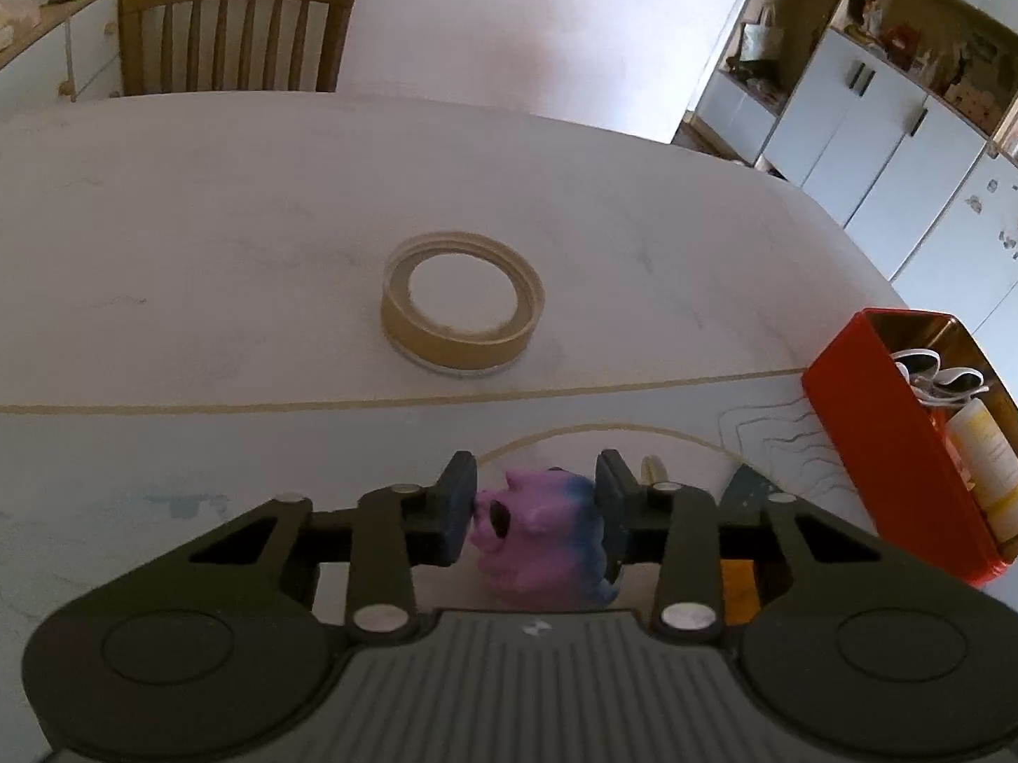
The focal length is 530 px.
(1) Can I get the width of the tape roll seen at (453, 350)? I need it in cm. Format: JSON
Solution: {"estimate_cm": 7.1}
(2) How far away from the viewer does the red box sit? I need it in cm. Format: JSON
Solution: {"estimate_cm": 23.6}
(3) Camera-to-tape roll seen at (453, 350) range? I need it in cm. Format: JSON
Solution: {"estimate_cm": 22.2}
